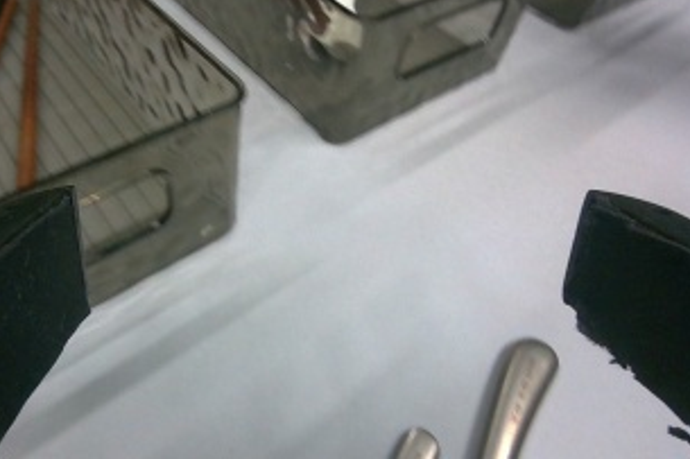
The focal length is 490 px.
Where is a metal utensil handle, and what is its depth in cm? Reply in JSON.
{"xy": [532, 360], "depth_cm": 19.6}
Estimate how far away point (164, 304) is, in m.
0.20
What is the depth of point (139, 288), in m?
0.20
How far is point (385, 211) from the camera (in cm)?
24.0
